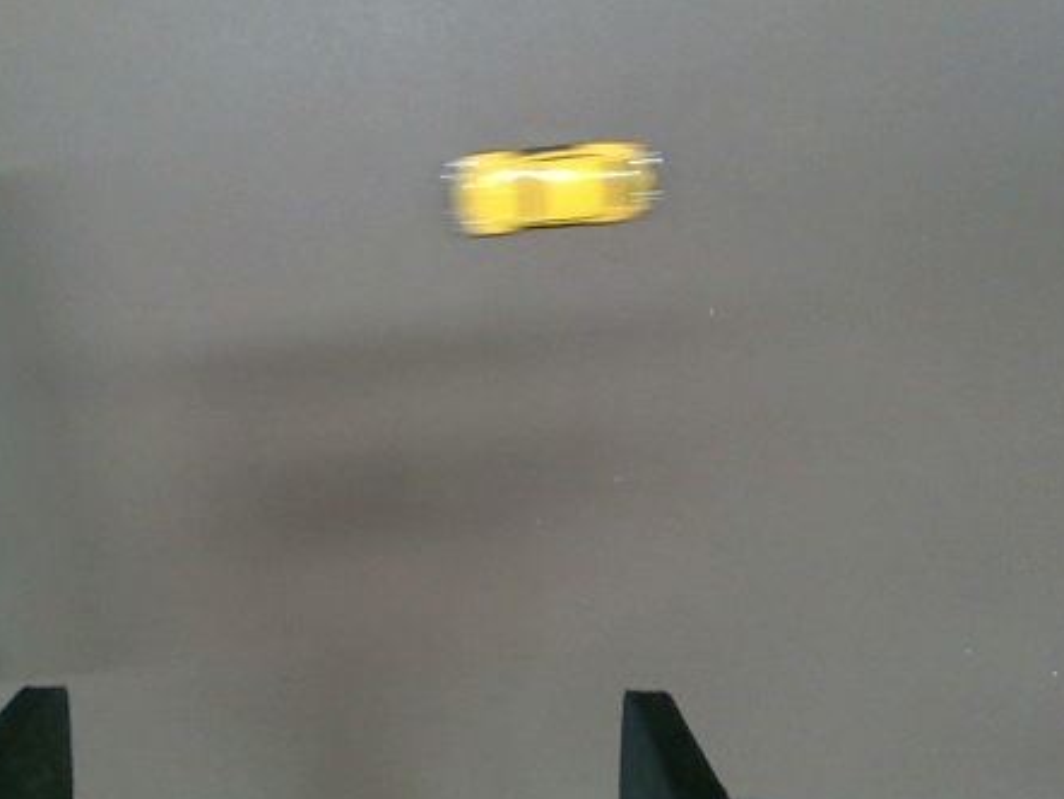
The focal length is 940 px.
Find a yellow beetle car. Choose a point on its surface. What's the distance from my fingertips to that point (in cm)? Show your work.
Where the fingertips would meet: pixel (350, 707), depth: about 16.4 cm
Yellow beetle car: pixel (559, 186), depth: about 55.0 cm
Forward = object depth - fingertip depth = 55.0 - 16.4 = 38.6 cm
Right of the fingertips: about 9.9 cm
Down from the fingertips: about -16.1 cm
Total distance = sqrt(forward^2 + right^2 + down^2) = sqrt(38.6^2 + 9.9^2 + (-16.1)^2) = 43.0 cm
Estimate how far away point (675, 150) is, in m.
0.550
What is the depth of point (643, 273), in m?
0.569
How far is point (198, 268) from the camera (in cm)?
56.7
